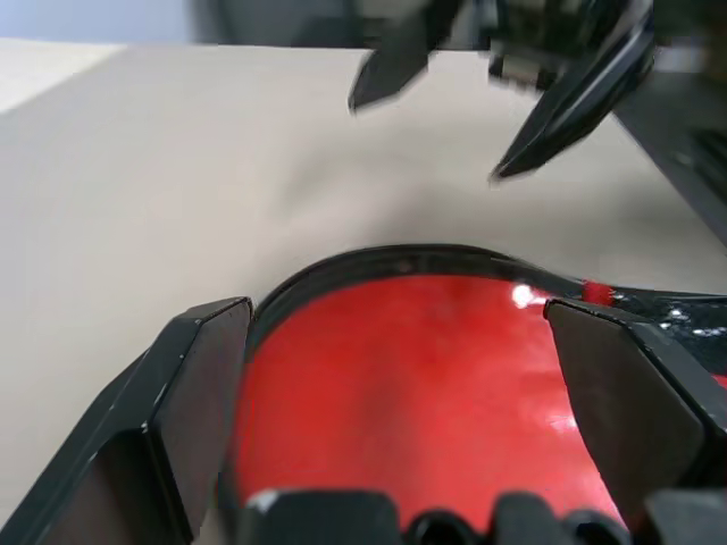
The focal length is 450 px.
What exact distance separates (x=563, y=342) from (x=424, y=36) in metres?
0.158

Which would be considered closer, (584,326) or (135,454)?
(135,454)

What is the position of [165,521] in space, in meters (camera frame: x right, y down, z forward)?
(-0.029, 0.036, 0.065)

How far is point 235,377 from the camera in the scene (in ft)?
0.290

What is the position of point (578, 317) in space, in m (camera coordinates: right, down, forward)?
(0.044, 0.009, 0.092)

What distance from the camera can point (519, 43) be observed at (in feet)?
0.631

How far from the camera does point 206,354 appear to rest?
73 millimetres

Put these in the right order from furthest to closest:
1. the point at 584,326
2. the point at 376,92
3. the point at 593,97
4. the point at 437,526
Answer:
the point at 376,92
the point at 593,97
the point at 584,326
the point at 437,526

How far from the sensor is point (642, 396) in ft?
0.227

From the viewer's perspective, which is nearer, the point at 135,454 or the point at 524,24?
the point at 135,454

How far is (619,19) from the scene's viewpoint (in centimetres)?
15.0

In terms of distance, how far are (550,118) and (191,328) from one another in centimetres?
12.0

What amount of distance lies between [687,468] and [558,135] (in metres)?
0.105

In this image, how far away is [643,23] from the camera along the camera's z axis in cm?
14.6

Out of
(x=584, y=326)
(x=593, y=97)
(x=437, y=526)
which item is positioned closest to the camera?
(x=437, y=526)

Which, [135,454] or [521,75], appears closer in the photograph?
[135,454]

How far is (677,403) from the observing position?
62mm

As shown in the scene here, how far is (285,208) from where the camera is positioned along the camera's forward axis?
30.6 centimetres

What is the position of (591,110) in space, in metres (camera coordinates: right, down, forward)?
(0.071, -0.052, 0.139)

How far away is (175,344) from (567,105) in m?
0.130

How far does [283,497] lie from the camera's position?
0.052 m

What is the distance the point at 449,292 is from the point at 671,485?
0.551 ft

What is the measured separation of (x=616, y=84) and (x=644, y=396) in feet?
0.368
